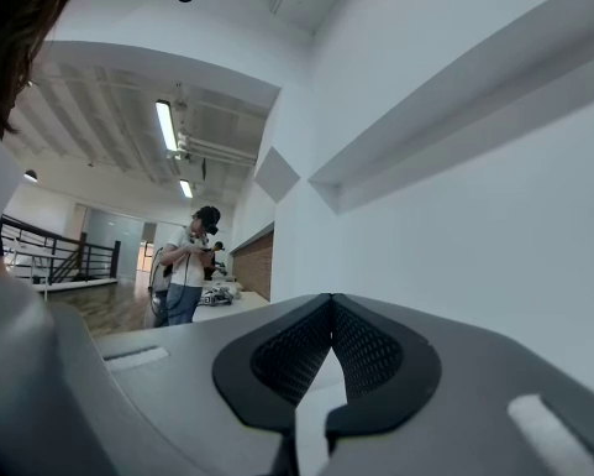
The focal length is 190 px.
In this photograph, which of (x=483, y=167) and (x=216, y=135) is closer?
(x=483, y=167)

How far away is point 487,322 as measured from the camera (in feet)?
0.872

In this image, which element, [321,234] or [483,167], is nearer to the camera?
[483,167]

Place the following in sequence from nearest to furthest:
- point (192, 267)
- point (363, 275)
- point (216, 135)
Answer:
point (363, 275)
point (192, 267)
point (216, 135)

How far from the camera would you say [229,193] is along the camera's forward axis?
4615 millimetres

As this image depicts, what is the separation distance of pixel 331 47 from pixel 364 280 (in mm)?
1211

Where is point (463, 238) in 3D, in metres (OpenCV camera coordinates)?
(0.379, 0.015, 0.330)

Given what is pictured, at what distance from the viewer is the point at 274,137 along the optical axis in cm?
74.6

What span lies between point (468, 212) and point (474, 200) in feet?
0.098

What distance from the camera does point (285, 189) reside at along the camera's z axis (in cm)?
92.4

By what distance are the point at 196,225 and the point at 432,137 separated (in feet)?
5.094

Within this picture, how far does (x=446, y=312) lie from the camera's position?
1.177 ft

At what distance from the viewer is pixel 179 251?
48.68 inches

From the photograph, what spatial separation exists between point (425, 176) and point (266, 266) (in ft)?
5.461

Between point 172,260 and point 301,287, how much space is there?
3.349ft

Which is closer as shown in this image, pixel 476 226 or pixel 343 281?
pixel 476 226

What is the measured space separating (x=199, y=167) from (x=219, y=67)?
8.577 feet

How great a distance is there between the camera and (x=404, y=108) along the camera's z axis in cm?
33.8

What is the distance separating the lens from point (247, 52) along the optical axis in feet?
2.680

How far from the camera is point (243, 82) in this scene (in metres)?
0.857

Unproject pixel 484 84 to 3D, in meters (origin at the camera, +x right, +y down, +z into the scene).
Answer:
(0.416, -0.334, 0.198)

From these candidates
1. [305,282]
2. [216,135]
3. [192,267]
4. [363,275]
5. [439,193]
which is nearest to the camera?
[439,193]

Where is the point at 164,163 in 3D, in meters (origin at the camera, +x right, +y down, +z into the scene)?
(-3.135, -1.573, 3.783)
